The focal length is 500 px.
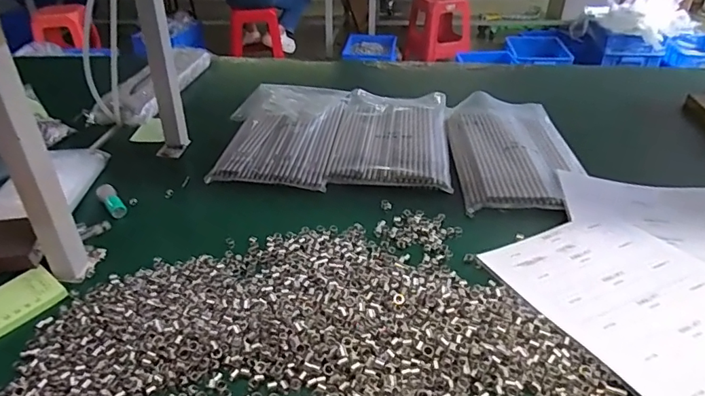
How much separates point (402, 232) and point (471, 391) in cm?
23.8

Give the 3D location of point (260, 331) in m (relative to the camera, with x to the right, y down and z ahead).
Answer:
(-0.092, 0.132, 0.494)

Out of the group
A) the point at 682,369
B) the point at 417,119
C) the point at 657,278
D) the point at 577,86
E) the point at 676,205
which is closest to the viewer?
the point at 682,369

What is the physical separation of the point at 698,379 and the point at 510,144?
451mm

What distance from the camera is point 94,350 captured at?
47.7cm

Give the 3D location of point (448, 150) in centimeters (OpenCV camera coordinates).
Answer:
(15.5, -7.8, 82.4)

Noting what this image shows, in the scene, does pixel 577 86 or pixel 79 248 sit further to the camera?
pixel 577 86

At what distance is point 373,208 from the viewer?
2.311ft

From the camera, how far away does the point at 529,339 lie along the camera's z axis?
0.496m

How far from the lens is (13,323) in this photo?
523mm

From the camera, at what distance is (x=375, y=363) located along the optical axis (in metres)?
0.465

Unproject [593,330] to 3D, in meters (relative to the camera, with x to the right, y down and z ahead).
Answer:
(0.230, 0.127, 0.505)

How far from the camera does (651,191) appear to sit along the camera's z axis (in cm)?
72.1

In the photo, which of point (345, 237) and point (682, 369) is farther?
point (345, 237)

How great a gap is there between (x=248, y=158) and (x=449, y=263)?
369 millimetres

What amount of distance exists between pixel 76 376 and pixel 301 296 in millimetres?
231

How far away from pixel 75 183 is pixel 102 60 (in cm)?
27.1

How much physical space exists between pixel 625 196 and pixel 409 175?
29.2 centimetres

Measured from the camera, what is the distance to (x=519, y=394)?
1.502ft

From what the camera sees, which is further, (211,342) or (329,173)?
(329,173)

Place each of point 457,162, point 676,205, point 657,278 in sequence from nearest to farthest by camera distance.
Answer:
point 657,278 < point 676,205 < point 457,162

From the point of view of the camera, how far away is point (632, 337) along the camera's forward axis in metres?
0.496

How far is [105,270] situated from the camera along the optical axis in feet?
1.974
